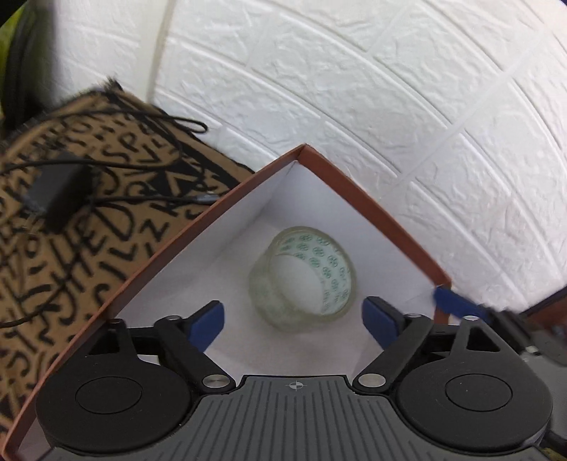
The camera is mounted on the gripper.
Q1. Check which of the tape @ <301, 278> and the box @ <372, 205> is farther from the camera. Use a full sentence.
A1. Of the tape @ <301, 278> and the box @ <372, 205>, the one with the larger depth is the tape.

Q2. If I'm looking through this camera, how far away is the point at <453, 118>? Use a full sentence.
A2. Judging by eye, the point at <453, 118> is 19.3 centimetres from the camera.

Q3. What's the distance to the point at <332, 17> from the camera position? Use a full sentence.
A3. Looking through the camera, the point at <332, 17> is about 16.8 centimetres away.

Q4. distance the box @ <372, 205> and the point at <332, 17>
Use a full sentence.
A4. The estimated distance from the point at <332, 17> to the box @ <372, 205> is 17.3 centimetres.

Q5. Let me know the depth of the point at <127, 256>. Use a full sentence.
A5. From the lens, the point at <127, 256> is about 19.8 centimetres away.

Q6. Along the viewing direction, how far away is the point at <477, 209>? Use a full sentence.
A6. The camera's distance to the point at <477, 209> comes out to 24.3 centimetres.

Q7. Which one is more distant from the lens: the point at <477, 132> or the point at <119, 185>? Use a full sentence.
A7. Comparing the point at <119, 185> and the point at <477, 132>, the more distant object is the point at <119, 185>.

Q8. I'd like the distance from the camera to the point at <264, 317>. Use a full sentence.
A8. Measured from the camera, the point at <264, 317> is 22.7 centimetres away.

